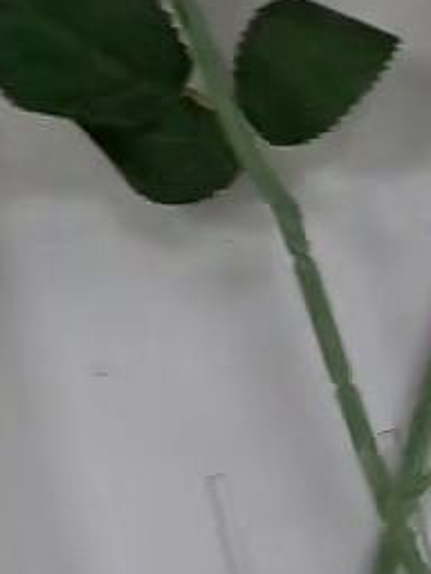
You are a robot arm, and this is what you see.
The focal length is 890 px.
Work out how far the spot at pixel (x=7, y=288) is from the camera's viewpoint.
around 24.1cm
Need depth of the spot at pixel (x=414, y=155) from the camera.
around 22.4cm
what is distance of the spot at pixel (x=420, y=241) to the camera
around 22.5cm
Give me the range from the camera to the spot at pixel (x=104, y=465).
around 24.0cm
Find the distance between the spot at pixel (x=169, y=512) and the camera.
around 23.8cm
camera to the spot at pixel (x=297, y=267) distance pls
around 23.0cm
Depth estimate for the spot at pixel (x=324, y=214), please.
around 22.8cm
